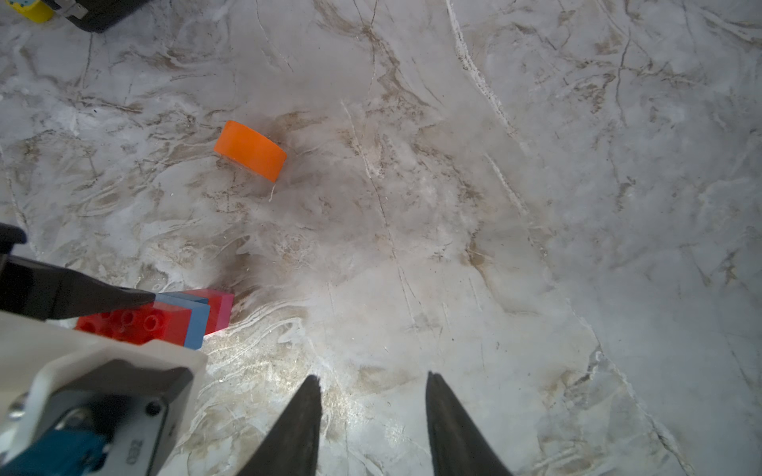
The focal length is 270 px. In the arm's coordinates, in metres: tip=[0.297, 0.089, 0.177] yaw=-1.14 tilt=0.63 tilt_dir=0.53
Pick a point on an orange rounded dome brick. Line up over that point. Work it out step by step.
Orange rounded dome brick: pixel (242, 144)
Spot straight below the gripper: (389, 321)
Gap right in the picture ≈ -0.135 m
Gap up in the picture ≈ 0.152 m
Picture right, in the arm's axes = (cos(yaw), sin(yaw)) = (cos(-1.14), sin(-1.14)) = (0.418, -0.909)
Picture up, in the arm's axes = (-sin(yaw), cos(yaw)) = (0.909, 0.418)
Move = gap right × picture right + gap up × picture up = -0.135 × (0.418, -0.909) + 0.152 × (0.909, 0.418) = (0.082, 0.186) m
Target = tip + move = (0.297, 0.089) + (0.082, 0.186) = (0.379, 0.275) m
Length of the move = √(0.082² + 0.186²) = 0.203 m
Lined up before moving (within 0.02 m)? 0.203 ≥ 0.02, so no
